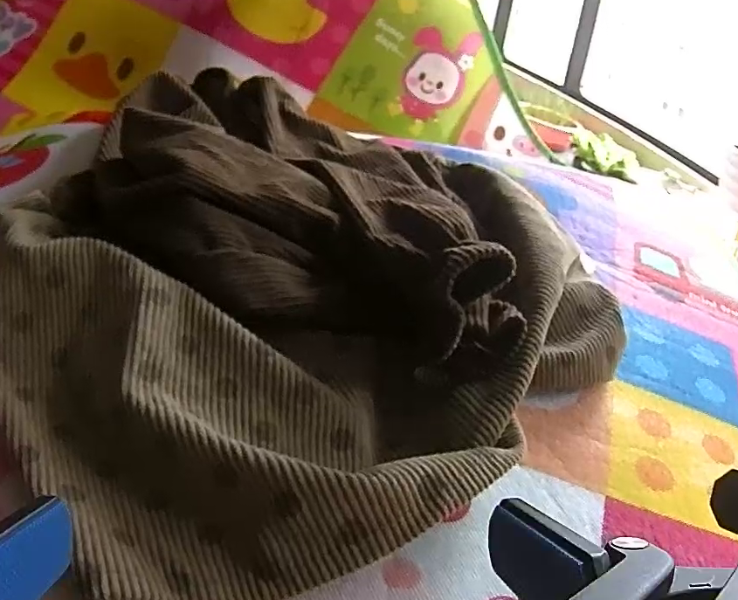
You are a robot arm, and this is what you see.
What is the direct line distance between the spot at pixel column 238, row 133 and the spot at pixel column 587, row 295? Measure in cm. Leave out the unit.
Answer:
25.7
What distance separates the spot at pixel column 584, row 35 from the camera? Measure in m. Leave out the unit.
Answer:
2.815
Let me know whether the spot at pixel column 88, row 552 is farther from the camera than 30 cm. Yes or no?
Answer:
No
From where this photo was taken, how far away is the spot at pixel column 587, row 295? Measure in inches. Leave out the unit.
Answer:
14.2
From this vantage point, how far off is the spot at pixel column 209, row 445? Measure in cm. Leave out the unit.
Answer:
21.1
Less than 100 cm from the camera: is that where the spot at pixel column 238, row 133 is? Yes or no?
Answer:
Yes
